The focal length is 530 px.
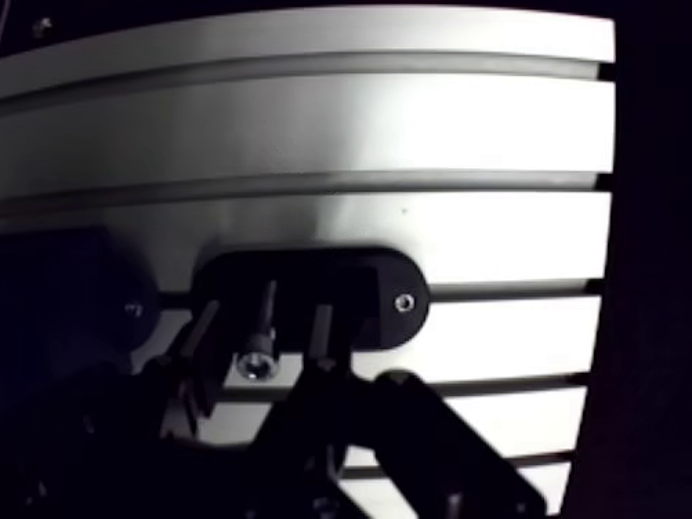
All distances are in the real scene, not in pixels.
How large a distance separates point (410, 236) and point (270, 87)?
0.283 feet

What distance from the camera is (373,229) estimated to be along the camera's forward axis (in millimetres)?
224

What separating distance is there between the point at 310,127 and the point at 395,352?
0.352ft

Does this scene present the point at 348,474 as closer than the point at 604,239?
No

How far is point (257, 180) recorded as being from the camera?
225mm

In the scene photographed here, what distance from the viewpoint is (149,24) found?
0.202 m

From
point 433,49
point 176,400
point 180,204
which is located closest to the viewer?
point 176,400

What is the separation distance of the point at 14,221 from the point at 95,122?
7.0cm

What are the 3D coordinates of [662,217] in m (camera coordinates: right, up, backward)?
(0.758, 0.106, -1.107)

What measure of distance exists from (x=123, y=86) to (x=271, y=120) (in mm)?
72

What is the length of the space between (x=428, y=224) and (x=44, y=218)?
181mm

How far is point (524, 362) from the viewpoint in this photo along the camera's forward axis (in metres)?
0.241

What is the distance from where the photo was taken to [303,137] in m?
0.213

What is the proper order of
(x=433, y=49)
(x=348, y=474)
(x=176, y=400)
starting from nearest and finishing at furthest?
1. (x=176, y=400)
2. (x=433, y=49)
3. (x=348, y=474)

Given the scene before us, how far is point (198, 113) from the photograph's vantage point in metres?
0.211

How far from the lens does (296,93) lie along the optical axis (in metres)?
0.208

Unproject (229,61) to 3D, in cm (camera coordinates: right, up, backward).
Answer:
(-4.9, 8.3, -20.7)

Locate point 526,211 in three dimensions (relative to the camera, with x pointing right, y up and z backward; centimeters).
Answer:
(7.8, 2.1, -22.1)

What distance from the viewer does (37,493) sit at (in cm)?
9.6

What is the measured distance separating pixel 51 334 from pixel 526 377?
0.716 ft

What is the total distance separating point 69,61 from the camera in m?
0.203

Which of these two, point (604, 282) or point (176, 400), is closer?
point (176, 400)
